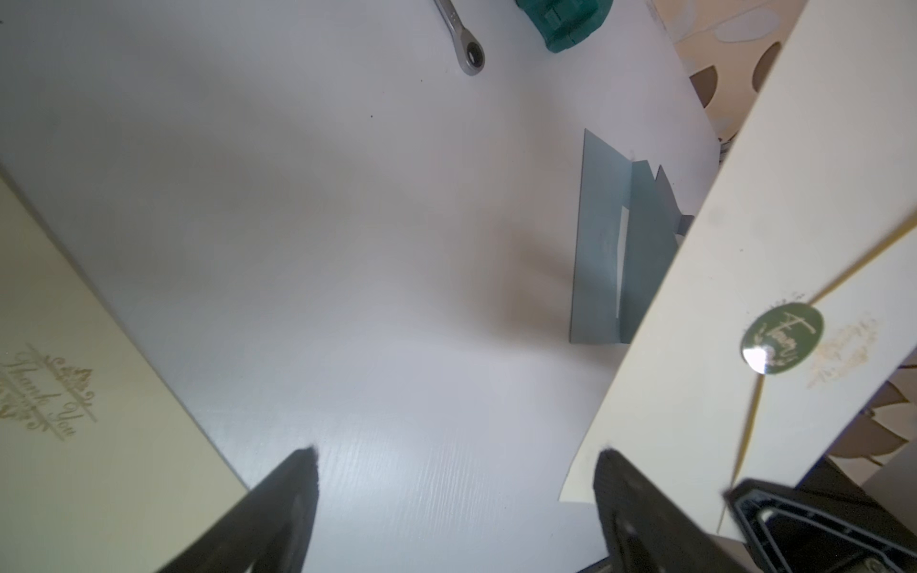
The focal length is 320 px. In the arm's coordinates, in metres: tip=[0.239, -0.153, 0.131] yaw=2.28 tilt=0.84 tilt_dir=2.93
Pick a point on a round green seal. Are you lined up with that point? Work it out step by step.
Round green seal: pixel (781, 339)
Going straight down, the gripper lands at: (321, 380)
Offset right in the image ≈ 0.137 m
Offset up in the image ≈ 0.027 m
Image right, in the arm's axes = (cos(yaw), sin(yaw)) = (cos(2.28), sin(2.28)) = (-0.651, 0.759)
Image up, in the arm's axes = (-sin(yaw), cos(yaw)) = (-0.759, -0.651)
Move = offset right × image right + offset up × image up = 0.137 × (-0.651, 0.759) + 0.027 × (-0.759, -0.651) = (-0.110, 0.086) m
New position = tip + move = (0.239, -0.153) + (-0.110, 0.086) = (0.129, -0.067) m
Distance to move = √((-0.110)² + 0.086²) = 0.140 m
Lined up (within 0.02 m)? 0.140 ≥ 0.02, so no
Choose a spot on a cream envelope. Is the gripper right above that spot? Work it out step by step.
Cream envelope: pixel (813, 192)
Going straight down, the gripper lands at: (321, 380)
Offset right in the image ≈ 0.117 m
Offset up in the image ≈ 0.083 m
Image right, in the arm's axes = (cos(yaw), sin(yaw)) = (cos(2.28), sin(2.28)) = (-0.651, 0.759)
Image up, in the arm's axes = (-sin(yaw), cos(yaw)) = (-0.759, -0.651)
Move = offset right × image right + offset up × image up = 0.117 × (-0.651, 0.759) + 0.083 × (-0.759, -0.651) = (-0.139, 0.035) m
New position = tip + move = (0.239, -0.153) + (-0.139, 0.035) = (0.100, -0.118) m
Distance to move = √((-0.139)² + 0.035²) = 0.143 m
Lined up (within 0.02 m)? 0.143 ≥ 0.02, so no
